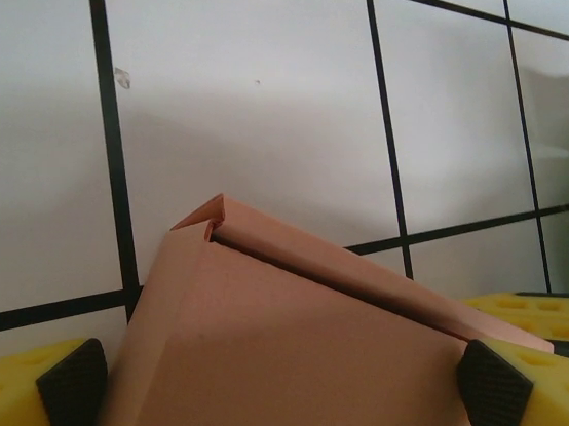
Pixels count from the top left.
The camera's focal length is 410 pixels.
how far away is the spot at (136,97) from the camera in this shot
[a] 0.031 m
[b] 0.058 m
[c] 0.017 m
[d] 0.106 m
d
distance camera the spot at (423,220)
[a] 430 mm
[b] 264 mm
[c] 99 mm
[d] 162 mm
d
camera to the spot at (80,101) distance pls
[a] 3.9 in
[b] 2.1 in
a
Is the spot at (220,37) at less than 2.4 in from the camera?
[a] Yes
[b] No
b
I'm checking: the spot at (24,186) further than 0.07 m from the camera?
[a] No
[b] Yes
b
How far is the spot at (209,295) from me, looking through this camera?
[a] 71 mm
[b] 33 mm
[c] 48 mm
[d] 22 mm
a
